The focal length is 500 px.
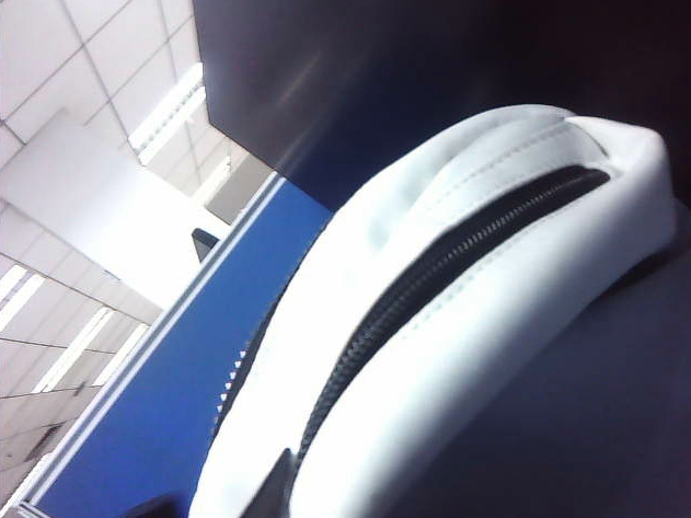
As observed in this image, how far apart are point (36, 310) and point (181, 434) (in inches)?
124.69

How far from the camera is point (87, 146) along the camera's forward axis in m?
2.401

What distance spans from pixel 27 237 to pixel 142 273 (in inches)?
34.71

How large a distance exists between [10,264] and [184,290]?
2635 mm

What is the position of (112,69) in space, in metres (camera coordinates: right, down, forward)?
(-1.161, -0.943, 2.509)

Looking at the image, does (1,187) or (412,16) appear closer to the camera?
(412,16)

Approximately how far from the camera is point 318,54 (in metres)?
0.306

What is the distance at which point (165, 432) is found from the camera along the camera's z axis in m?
0.604

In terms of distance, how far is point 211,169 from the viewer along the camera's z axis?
4250mm

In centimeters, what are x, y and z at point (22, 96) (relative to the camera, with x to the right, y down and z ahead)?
(-137.2, -68.8, 213.7)

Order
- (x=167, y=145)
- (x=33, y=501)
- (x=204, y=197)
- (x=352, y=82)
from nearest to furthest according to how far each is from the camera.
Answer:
(x=352, y=82) → (x=33, y=501) → (x=167, y=145) → (x=204, y=197)

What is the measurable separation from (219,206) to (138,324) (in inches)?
116.87

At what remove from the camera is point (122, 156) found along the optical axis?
2.422 metres

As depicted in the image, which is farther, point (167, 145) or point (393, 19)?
point (167, 145)

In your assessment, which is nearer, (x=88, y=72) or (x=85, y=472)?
(x=85, y=472)

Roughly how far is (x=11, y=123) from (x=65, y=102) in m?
0.279

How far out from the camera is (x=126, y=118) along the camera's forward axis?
2852 millimetres

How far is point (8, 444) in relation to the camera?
398.0 centimetres

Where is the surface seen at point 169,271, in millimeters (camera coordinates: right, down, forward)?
(-829, 57, 2361)

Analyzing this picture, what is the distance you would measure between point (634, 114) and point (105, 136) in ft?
9.919

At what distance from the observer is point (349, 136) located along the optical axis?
37.0 centimetres

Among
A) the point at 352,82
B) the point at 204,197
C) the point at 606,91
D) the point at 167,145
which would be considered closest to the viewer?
the point at 606,91

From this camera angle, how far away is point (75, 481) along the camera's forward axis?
570 mm
